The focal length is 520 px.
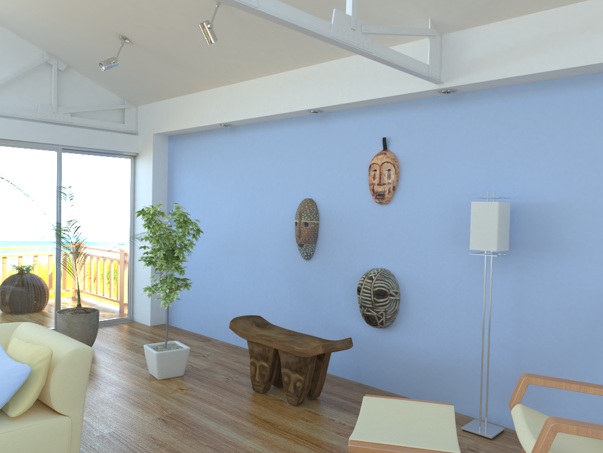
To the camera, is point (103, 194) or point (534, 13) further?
point (103, 194)

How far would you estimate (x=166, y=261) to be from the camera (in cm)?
416

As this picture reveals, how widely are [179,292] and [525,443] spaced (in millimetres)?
4441

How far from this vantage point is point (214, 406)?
362cm

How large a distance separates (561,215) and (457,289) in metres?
0.84

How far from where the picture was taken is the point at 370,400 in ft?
8.67

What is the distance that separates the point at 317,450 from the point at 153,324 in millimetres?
3547

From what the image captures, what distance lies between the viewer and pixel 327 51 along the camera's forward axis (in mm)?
3999

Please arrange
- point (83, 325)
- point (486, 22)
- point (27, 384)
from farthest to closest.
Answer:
point (83, 325) > point (486, 22) > point (27, 384)

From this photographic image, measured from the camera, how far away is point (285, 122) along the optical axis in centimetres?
475

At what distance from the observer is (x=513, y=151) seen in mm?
3332

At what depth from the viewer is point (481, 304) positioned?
11.4ft

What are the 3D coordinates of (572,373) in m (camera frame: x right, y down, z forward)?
(1.61, 0.87, 3.10)

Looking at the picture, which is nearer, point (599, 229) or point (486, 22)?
point (599, 229)

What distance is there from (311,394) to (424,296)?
1.08m

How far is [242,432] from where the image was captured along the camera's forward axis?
3217 mm

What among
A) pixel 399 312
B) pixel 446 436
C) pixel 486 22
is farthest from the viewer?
pixel 399 312

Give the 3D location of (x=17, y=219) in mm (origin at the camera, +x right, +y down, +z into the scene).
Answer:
(-2872, -69, 5290)

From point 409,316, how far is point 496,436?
99cm

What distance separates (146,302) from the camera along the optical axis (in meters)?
6.06

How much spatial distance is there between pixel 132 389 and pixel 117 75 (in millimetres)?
3291

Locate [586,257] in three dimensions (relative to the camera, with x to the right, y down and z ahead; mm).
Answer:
(1664, 180, 3045)

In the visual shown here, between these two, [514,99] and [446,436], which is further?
[514,99]
